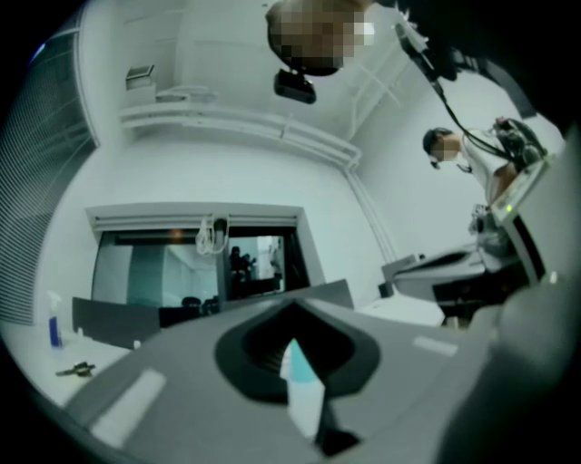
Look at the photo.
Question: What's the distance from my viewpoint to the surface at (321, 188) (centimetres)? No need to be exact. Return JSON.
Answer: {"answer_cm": 171}

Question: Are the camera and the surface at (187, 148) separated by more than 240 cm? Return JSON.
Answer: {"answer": false}

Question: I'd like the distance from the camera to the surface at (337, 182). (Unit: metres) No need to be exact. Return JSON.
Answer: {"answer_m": 1.98}

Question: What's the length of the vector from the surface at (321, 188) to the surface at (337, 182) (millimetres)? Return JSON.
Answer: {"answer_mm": 448}

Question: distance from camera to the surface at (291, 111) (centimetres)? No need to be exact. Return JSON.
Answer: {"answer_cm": 180}

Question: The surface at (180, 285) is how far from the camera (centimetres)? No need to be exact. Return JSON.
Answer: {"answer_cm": 98}

